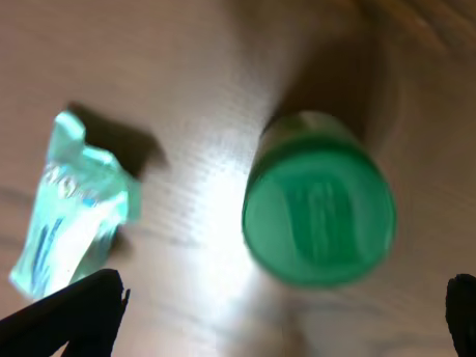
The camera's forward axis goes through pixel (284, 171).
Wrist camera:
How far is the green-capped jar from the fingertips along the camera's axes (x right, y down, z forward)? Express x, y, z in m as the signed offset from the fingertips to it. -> (0.016, -0.016, 0.047)
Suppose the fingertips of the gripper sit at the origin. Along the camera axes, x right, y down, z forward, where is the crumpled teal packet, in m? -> (-0.120, -0.013, 0.091)
